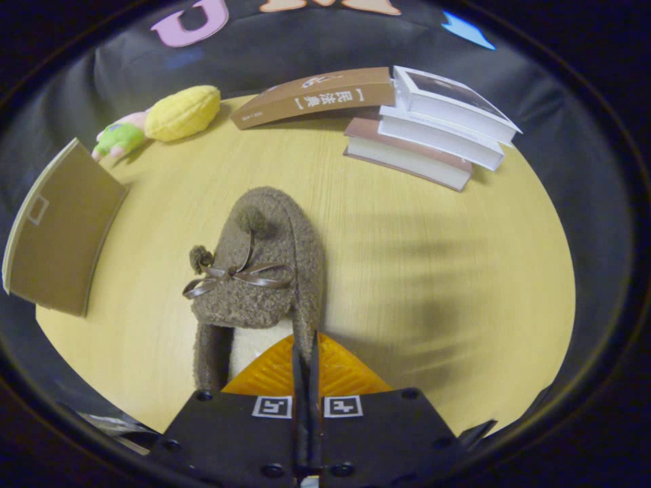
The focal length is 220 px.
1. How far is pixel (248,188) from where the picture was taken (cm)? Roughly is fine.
26 cm
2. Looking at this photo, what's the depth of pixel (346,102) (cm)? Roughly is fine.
24 cm
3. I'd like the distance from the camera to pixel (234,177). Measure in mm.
274 mm
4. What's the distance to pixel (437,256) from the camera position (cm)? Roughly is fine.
22 cm
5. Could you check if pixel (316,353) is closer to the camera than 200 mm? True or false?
true
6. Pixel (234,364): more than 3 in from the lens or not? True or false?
true
